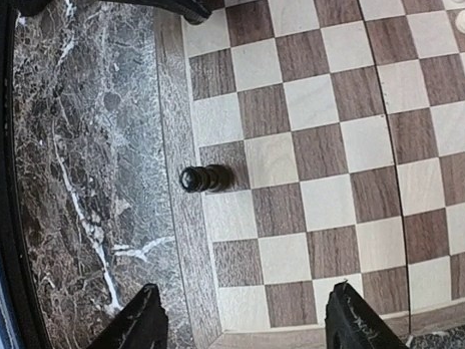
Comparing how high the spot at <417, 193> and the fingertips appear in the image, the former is higher.
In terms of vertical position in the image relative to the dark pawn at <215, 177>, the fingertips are further down.
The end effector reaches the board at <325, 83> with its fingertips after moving 48 mm to the right, 23 mm up and 134 mm forward.
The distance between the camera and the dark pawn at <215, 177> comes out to 194 mm.
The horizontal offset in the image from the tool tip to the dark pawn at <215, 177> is 17 mm to the left.
